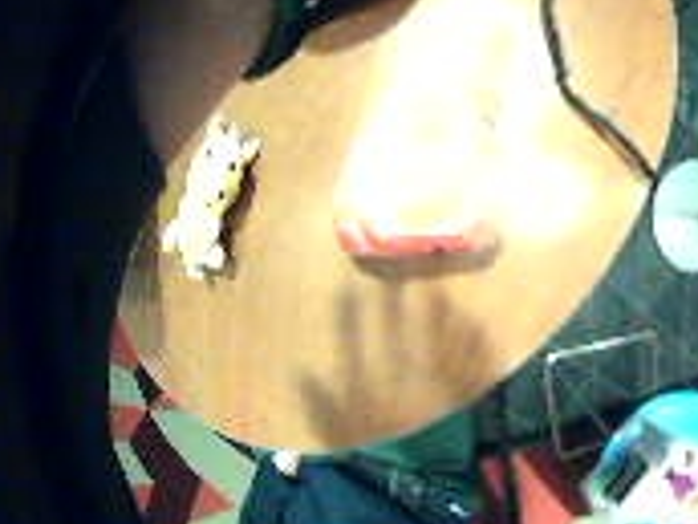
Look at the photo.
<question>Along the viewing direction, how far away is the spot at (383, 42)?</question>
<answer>Approximately 25.2 centimeters.</answer>
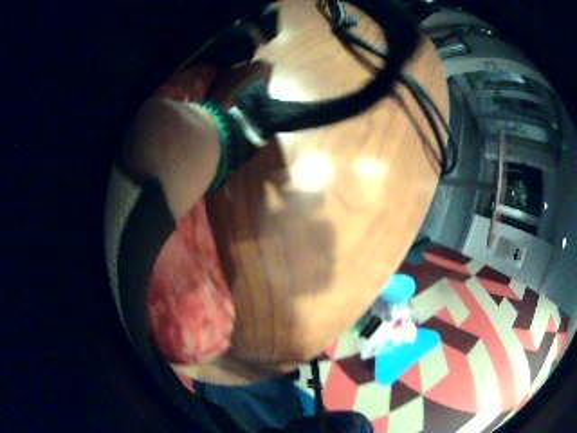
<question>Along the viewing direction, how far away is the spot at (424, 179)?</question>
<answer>Approximately 8.1 centimeters.</answer>
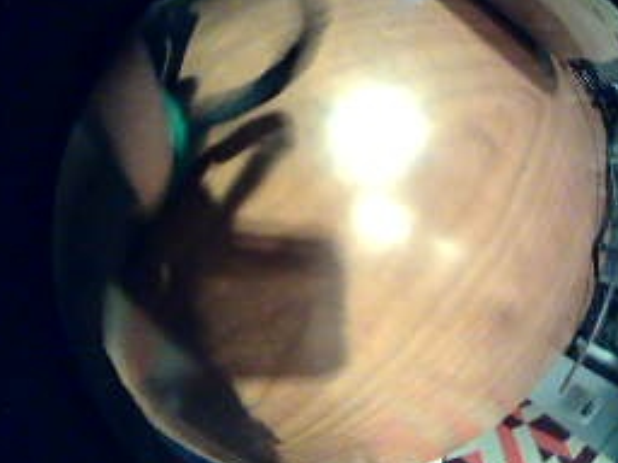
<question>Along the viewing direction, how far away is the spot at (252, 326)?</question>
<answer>Approximately 7.2 centimeters.</answer>
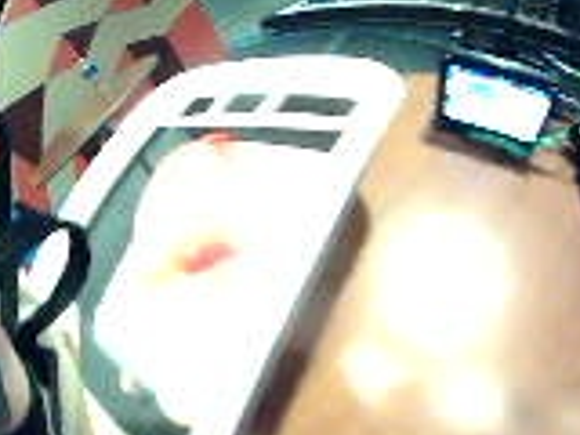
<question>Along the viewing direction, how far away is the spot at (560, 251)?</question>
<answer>Approximately 23.2 centimeters.</answer>
